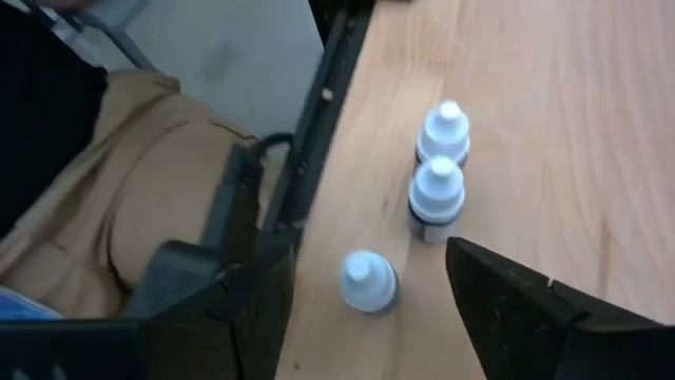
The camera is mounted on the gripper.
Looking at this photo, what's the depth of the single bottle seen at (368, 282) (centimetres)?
9.2
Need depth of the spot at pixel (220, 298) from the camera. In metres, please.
0.067
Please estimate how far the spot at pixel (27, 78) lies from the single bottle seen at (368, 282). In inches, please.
19.4
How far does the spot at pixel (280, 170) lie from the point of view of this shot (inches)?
6.3
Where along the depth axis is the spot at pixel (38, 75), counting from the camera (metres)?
0.401
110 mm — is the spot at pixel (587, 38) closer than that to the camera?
No
